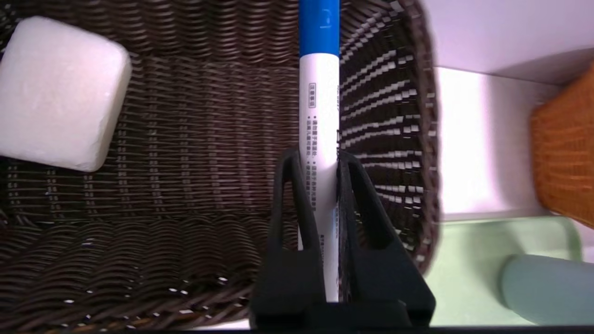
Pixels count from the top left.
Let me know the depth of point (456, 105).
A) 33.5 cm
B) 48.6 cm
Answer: A) 33.5 cm
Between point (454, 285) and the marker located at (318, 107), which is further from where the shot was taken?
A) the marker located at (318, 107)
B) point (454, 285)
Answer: B) point (454, 285)
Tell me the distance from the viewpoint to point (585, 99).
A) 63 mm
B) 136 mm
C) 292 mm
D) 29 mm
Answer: C) 292 mm
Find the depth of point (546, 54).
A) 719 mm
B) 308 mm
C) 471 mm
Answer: B) 308 mm
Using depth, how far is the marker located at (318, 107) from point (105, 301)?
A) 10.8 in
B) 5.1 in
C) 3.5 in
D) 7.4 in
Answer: B) 5.1 in
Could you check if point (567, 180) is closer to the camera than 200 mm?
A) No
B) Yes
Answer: A) No
